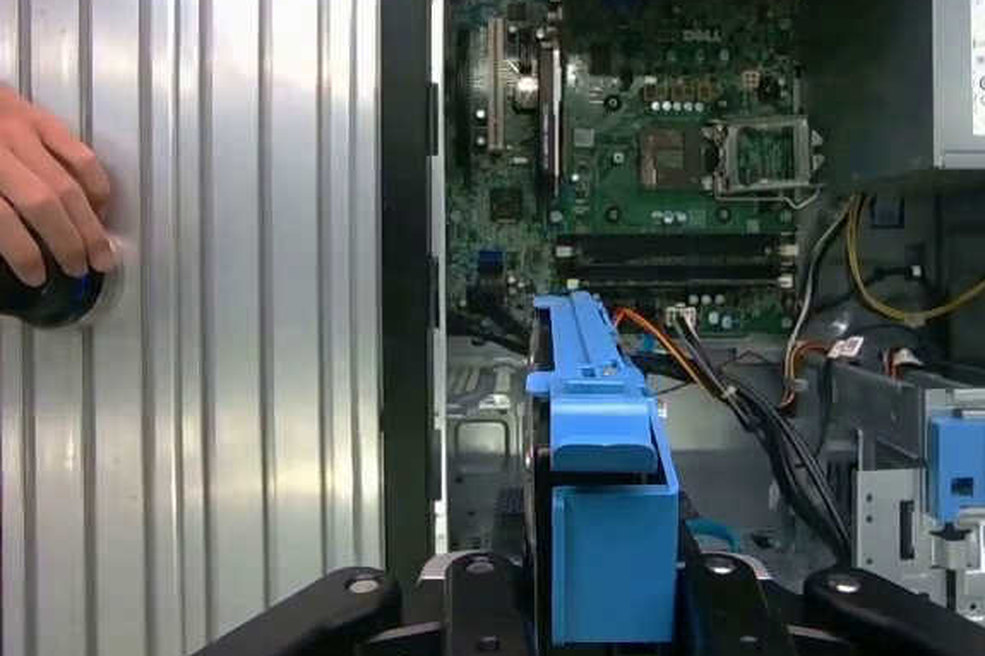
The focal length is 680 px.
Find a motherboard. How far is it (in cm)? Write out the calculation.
Location: (629, 148)
Edges: (617, 303), (636, 4)
Apparent size = √((636 − 617)² + (303 − 4)²) = 300 px
Real size ≈ 20.2 cm
Distance = focal length × real size ÷ apparent size = 680 × 20.2 ÷ 300 = 45.8 cm
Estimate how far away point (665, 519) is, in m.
0.110
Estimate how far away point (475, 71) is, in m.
0.448
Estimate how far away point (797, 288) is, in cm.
46.5
